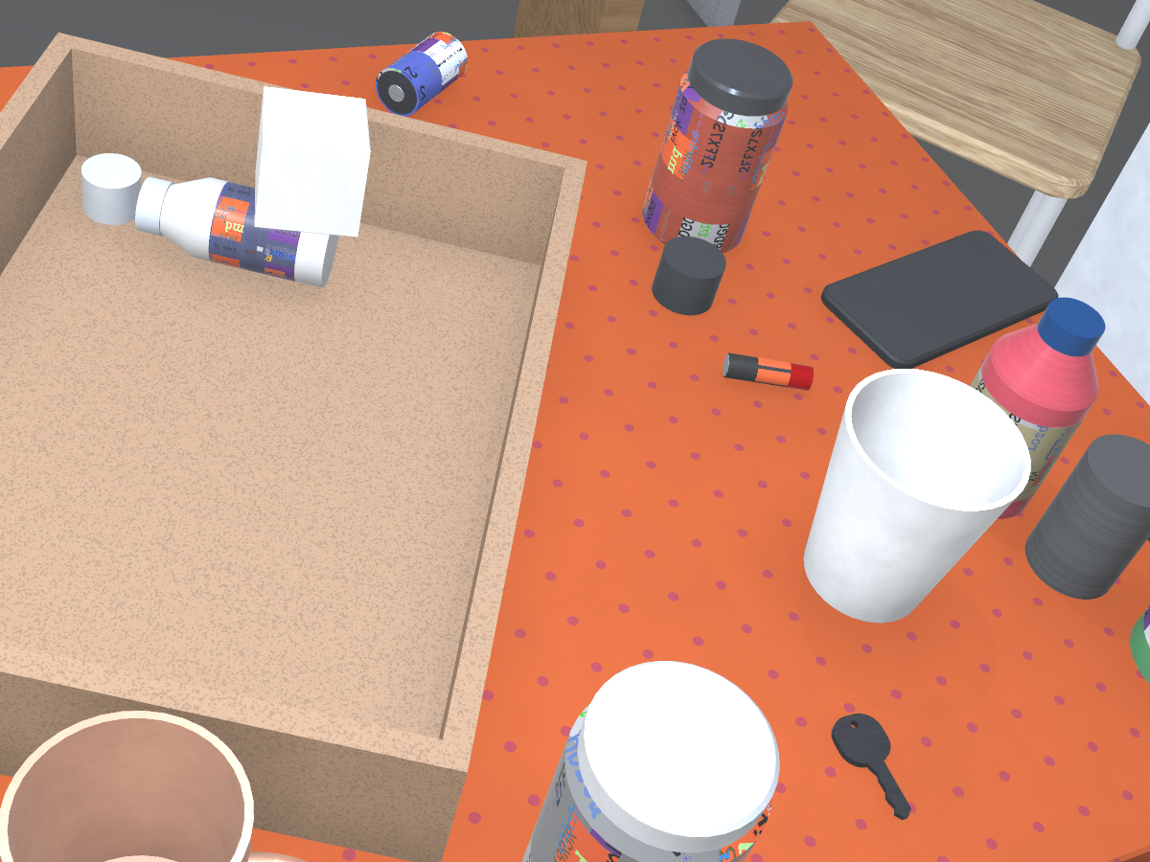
What distance is point x=471, y=763 from the camera at? (in mm) Answer in JSON.
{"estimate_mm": 635}
I'd like the distance from the camera to the cap located at x=688, y=275. (in mm) Answer in JSON.
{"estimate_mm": 851}
Depth comparison between the cup located at x=891, y=526 and the jar located at x=718, y=143: which is farther? Answer in JSON.
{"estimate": "jar"}
Looking at this photo, is the key located at x=869, y=755 or point x=992, y=215 farther from where the picture was taken? Answer in JSON.
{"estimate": "point x=992, y=215"}
Determine the distance from point x=992, y=215 to the key located at x=869, y=755. (in mm) Answer in JSON.
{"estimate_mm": 1964}
What's the distance from my viewpoint to point x=346, y=388? (in mm) Answer in JSON.
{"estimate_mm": 770}
